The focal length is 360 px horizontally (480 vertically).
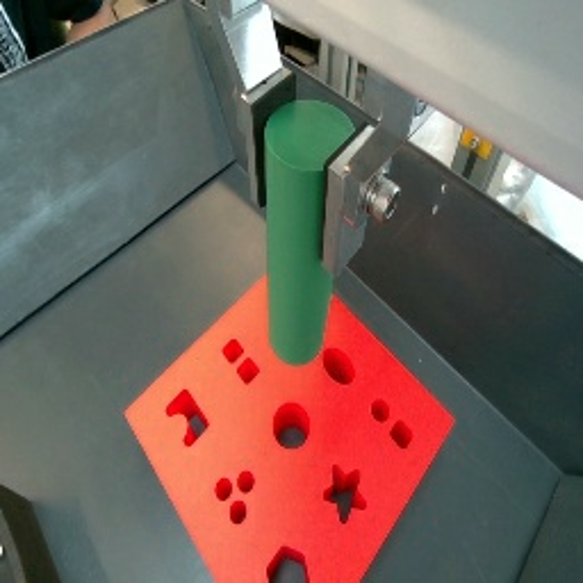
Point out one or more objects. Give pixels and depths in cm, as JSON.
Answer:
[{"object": "red block", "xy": [285, 456], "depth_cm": 32.5}]

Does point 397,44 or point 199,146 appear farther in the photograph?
point 199,146

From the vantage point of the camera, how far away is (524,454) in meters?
0.373

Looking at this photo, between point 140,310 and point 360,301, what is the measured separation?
286mm

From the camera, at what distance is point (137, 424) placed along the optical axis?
340 mm

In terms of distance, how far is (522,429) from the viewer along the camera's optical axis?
0.380 metres

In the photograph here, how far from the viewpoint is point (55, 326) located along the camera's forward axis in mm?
448

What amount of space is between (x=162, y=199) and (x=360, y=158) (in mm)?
473

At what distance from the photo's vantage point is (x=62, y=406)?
1.314 feet

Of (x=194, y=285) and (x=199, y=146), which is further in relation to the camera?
(x=199, y=146)

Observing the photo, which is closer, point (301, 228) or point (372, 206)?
point (372, 206)

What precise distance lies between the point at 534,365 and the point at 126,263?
0.496m

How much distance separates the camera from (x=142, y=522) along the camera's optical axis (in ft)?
1.137

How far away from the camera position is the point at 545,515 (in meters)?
0.347

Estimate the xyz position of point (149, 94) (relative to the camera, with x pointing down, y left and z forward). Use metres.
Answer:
(-0.218, 0.200, 0.521)

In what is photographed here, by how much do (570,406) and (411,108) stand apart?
35.5 centimetres

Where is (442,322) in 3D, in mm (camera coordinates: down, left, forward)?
(27, -182, 408)

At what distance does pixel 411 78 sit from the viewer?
0.074 meters
